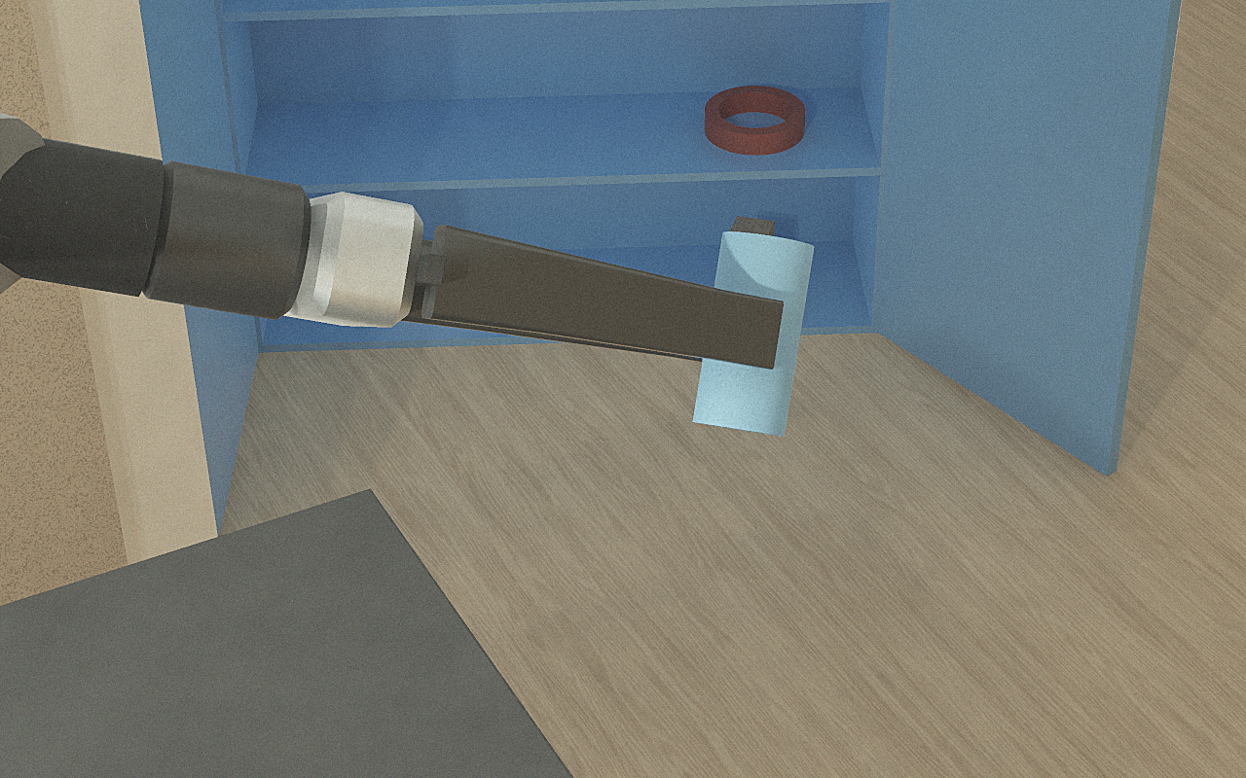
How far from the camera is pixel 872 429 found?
7.707 feet

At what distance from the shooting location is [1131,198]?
2107 millimetres

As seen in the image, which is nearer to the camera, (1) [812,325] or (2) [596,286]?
(2) [596,286]

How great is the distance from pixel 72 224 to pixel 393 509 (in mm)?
1574

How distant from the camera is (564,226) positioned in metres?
2.594

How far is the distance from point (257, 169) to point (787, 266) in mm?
1677

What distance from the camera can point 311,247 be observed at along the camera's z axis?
0.711 metres

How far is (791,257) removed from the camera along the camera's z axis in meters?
0.771

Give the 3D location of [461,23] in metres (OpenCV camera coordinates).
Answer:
(-0.167, -0.379, 2.445)

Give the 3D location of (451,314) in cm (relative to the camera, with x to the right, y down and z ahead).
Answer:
(-5.2, -2.2, 70.6)

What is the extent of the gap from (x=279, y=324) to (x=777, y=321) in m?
1.786

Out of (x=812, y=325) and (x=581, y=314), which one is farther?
(x=812, y=325)

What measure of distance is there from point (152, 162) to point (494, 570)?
148.9cm

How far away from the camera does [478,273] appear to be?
2.326 feet

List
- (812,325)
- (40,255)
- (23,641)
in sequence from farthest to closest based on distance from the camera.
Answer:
(812,325), (23,641), (40,255)

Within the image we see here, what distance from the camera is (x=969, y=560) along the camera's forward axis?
7.160 feet

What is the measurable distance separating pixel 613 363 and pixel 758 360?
5.543ft

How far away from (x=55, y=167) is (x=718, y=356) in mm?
214

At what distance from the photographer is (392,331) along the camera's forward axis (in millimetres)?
2485

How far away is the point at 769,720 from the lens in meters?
2.015

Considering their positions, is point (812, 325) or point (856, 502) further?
point (812, 325)

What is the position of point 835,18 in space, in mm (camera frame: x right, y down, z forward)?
(222, -386, 2458)

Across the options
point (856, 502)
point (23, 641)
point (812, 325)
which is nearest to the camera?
point (23, 641)
